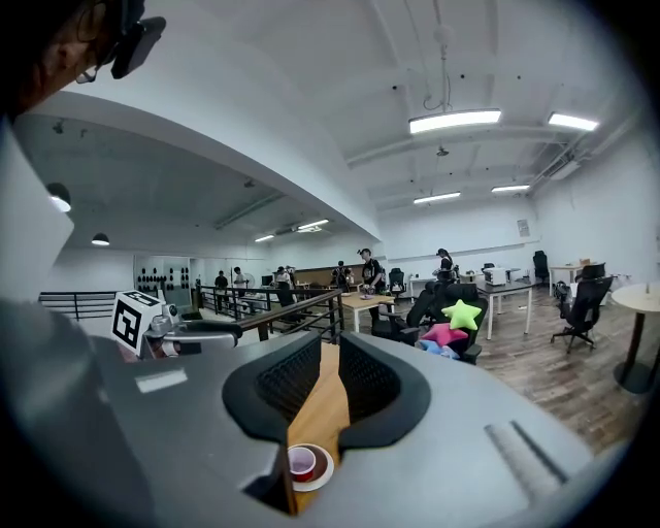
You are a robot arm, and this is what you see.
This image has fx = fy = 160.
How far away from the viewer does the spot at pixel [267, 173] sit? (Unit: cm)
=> 124.4 centimetres
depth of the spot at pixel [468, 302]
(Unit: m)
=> 1.182 metres
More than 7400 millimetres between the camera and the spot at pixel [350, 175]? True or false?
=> False
